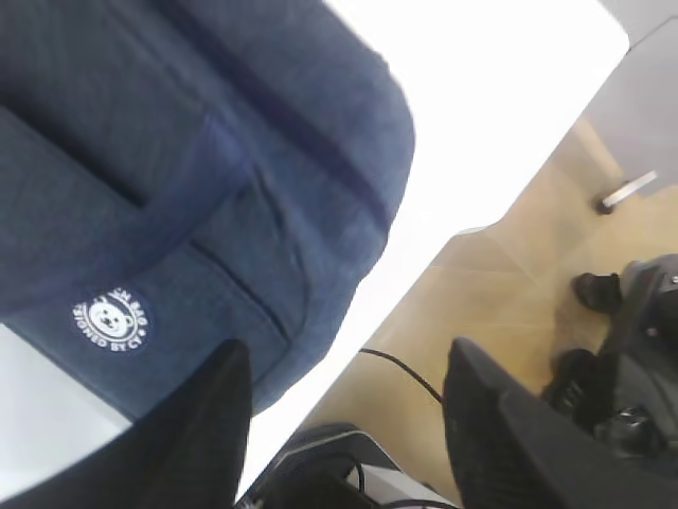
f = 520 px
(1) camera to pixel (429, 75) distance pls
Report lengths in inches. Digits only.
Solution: 19.2
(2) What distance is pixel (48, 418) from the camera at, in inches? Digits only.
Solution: 10.8
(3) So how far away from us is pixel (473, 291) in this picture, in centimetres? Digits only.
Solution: 129.1
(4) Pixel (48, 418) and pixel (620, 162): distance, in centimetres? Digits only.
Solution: 157.6
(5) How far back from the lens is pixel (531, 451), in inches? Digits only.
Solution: 2.9
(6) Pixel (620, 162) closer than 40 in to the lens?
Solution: No.
